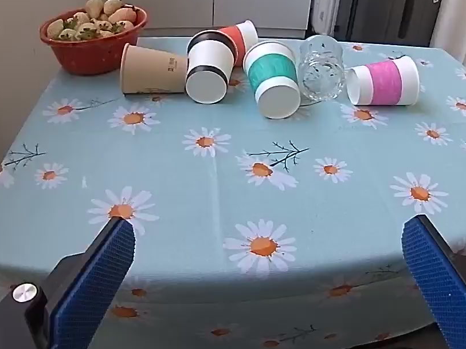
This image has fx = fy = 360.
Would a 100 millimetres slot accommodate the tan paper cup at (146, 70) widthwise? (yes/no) yes
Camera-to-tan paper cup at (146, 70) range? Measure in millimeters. I'd say 442 millimetres.
